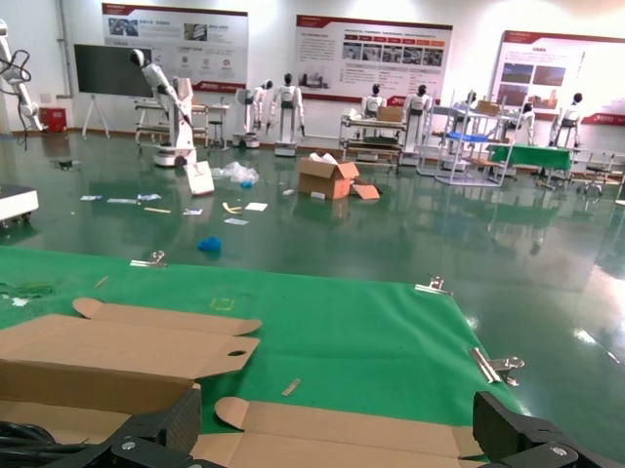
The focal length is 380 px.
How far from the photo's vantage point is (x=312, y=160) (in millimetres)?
4274

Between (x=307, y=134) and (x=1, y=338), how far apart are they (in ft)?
20.854

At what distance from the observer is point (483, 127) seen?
5576 millimetres

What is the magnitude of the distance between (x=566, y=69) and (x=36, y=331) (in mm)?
7147

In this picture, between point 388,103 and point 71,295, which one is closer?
point 71,295

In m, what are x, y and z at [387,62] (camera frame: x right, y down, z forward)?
(1.148, -2.751, 6.020)

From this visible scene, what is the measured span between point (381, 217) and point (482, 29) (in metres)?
3.936

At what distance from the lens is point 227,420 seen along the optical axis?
0.416 meters

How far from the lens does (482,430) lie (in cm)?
15.6

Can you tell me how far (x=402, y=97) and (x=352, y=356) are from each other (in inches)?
246.64

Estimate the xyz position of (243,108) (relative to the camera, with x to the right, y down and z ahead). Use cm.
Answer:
(-117.9, -213.0, 635.1)

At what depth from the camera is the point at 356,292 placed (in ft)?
2.460

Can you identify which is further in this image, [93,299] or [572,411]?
[572,411]

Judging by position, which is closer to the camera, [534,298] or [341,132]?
[534,298]

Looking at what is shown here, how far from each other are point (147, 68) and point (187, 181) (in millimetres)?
1430

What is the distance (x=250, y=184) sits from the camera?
464.2 cm

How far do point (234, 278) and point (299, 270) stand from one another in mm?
1880

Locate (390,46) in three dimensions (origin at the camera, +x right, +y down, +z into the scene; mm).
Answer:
(1179, -2974, 5934)

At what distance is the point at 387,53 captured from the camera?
597.3 centimetres

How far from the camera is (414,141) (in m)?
6.085

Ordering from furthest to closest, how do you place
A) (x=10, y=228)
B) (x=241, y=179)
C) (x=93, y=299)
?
(x=241, y=179)
(x=10, y=228)
(x=93, y=299)

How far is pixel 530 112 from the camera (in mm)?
5667

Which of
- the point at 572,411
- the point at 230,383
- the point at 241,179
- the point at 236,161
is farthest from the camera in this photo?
the point at 236,161
